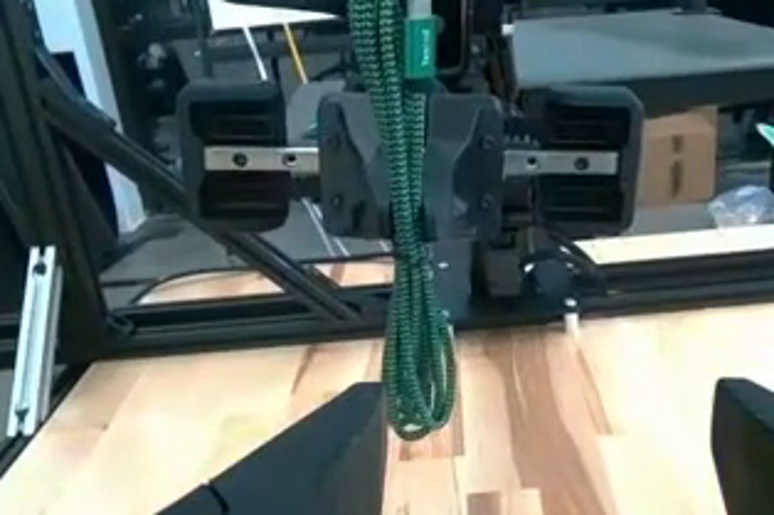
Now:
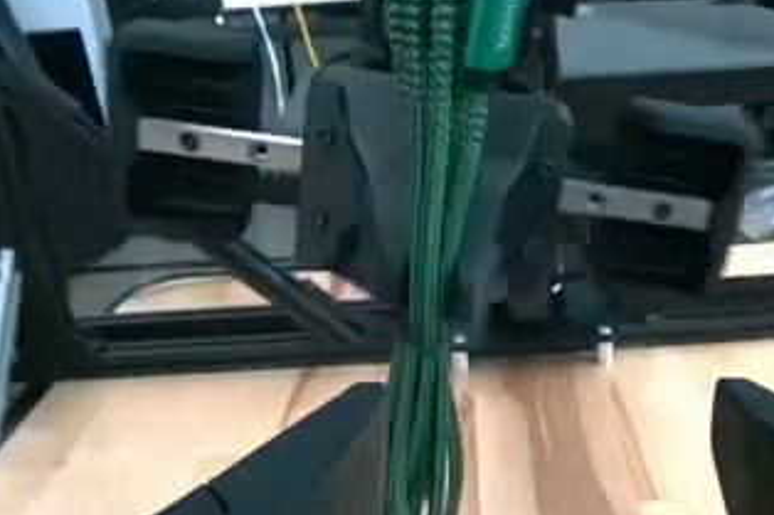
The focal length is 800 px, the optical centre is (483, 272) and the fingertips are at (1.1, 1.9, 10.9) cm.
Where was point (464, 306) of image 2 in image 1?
[439, 256]
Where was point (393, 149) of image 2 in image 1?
[376, 142]
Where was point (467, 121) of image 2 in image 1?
[412, 112]
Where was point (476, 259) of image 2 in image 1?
[440, 210]
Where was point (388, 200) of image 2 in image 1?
[379, 179]
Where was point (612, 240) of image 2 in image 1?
[551, 194]
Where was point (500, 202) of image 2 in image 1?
[452, 169]
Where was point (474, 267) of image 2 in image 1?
[438, 214]
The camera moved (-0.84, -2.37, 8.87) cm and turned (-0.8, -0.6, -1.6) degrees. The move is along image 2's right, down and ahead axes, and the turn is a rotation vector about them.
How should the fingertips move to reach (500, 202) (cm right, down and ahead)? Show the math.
Match in image 1: (452, 169)
Lens distortion: small
With the camera's turn undone = (452, 169) rotated by (0.8, 0.6, 1.6) degrees = (463, 157)
Shift in y = 157 - 202 = -45 px
Pixels from centre = 157 - 272 = -115 px
Depth = (focal length × move down - pixels from centre × move ahead) / shift = (800 × (-2.37) - (-115) × 8.87) / (-45) = (-1896 - (-1020.05)) / (-45) = -875.95 / (-45) = 19.5 cm
Right of the camera = (x - centre x) × depth / focal length = (500 - 483) × 19.5 / 800 = 0.4 cm
Down from the camera = (y - centre y) × depth / focal length = (202 - 272) × 19.5 / 800 = -1.7 cm
From the fingertips = (right, down, depth) - fingertips = (0.4, -1.7, 19.5) - (1.1, 1.9, 10.9) = (-0.7, -3.6, 8.6) cm
Between the fingers? no
